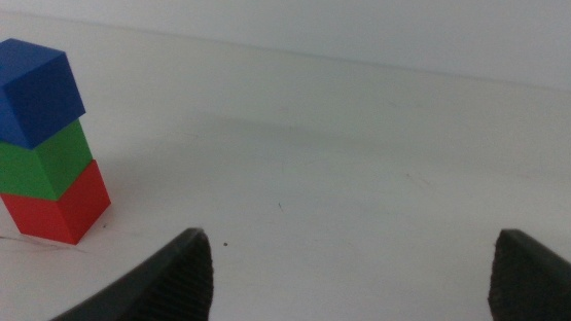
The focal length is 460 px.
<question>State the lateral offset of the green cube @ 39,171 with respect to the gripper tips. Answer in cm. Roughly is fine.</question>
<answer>Just about 21 centimetres to the left.</answer>
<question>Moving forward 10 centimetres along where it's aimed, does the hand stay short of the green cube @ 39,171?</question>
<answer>yes</answer>
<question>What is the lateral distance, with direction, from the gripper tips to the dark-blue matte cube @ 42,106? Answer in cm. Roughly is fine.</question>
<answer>Roughly 21 centimetres to the left.</answer>
